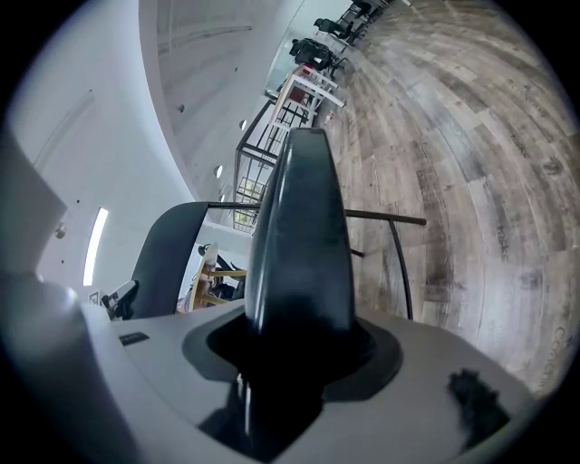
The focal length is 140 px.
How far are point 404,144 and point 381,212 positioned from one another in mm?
394

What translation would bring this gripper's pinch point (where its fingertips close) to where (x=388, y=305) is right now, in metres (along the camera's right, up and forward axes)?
(0.382, -0.232, 0.329)

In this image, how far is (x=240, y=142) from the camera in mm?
1645

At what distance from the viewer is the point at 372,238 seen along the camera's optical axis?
1.996 feet

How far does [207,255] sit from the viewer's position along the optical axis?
1.890ft

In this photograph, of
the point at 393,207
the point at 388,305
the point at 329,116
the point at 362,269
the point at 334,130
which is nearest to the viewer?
the point at 388,305

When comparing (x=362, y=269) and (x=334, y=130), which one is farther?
(x=334, y=130)

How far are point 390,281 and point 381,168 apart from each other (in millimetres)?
592

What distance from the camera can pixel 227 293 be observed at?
138.4 centimetres

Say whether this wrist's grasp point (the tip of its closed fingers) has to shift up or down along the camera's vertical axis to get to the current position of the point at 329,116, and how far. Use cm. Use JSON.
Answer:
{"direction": "up", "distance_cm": 169.8}

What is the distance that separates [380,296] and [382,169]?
0.646m

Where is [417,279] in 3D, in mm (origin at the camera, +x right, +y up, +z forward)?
(441, -163, 370)

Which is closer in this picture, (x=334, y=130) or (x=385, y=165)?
(x=385, y=165)

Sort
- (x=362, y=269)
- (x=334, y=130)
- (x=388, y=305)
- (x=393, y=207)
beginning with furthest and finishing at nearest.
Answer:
1. (x=334, y=130)
2. (x=362, y=269)
3. (x=393, y=207)
4. (x=388, y=305)

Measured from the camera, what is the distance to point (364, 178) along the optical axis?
75.0 cm

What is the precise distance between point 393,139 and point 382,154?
0.114m

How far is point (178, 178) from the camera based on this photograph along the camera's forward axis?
2.402 meters

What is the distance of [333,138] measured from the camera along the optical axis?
1.291 m

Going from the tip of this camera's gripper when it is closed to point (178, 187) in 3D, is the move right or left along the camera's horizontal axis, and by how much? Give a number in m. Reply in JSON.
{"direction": "left", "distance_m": 2.903}

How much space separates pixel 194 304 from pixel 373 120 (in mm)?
1550

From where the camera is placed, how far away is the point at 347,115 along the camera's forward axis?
3.676 ft

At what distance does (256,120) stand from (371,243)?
2468mm

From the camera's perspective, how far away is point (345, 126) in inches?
43.79

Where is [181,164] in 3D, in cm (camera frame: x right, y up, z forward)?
(-217.5, 135.3, 205.1)

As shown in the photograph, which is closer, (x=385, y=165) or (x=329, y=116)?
(x=385, y=165)

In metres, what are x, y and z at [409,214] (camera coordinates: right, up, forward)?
(0.479, 0.080, 0.460)

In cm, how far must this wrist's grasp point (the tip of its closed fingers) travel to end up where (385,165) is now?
84.1
